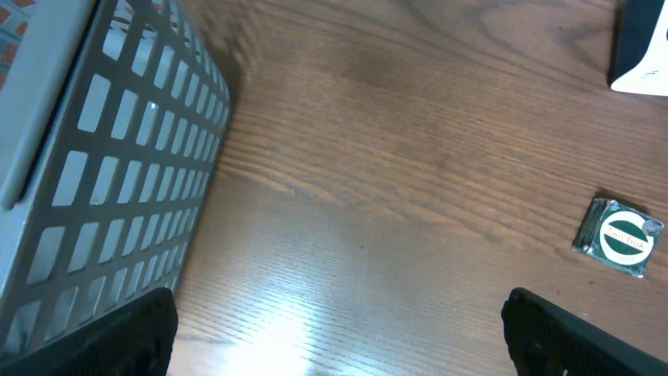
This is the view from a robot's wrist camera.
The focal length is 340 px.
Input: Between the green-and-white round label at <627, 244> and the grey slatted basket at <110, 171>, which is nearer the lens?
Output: the grey slatted basket
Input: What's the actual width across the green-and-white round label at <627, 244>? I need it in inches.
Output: about 1.8 inches
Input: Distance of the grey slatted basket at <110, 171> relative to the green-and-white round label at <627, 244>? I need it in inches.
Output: about 18.4 inches
